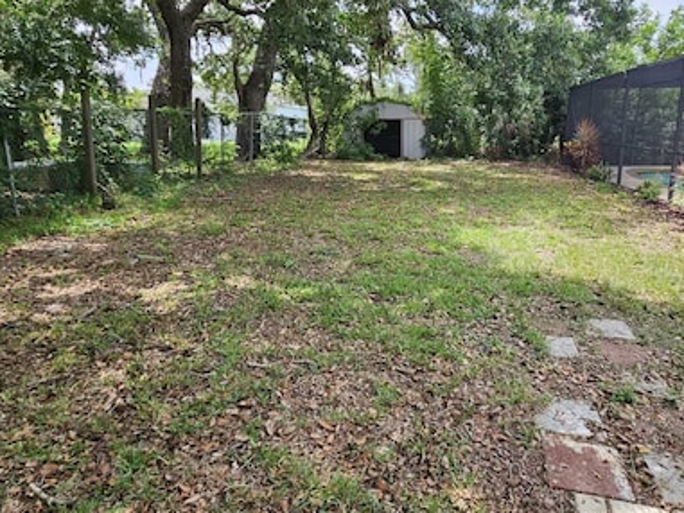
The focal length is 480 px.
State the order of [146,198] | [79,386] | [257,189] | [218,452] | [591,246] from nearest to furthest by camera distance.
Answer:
[218,452], [79,386], [591,246], [146,198], [257,189]

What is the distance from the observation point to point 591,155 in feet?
31.3

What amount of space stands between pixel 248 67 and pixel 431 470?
55.7ft

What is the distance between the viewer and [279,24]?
8495 mm

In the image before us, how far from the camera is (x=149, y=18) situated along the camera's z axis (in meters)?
12.9

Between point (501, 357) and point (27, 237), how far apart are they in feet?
14.2

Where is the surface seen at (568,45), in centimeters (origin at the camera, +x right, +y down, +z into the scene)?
(558, -520, 1110)

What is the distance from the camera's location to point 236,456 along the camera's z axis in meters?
1.91

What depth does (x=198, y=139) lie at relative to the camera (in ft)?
29.0

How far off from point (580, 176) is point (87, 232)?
8.82m

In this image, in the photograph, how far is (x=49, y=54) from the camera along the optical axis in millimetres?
6895

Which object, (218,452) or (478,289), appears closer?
(218,452)

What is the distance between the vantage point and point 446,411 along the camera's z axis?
214 cm

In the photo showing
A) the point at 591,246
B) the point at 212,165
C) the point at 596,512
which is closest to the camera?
the point at 596,512

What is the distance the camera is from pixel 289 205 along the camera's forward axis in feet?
21.9

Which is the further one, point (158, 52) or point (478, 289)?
point (158, 52)

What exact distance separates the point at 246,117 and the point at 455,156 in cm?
659

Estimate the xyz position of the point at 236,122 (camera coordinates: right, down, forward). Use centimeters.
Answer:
(-226, -296, 1061)

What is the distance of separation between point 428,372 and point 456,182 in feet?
23.8

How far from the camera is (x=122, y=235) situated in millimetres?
4899

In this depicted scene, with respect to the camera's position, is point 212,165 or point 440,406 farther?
point 212,165

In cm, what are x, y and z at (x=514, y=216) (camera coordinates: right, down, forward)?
(220, -53, 593)

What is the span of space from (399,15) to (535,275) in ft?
25.2
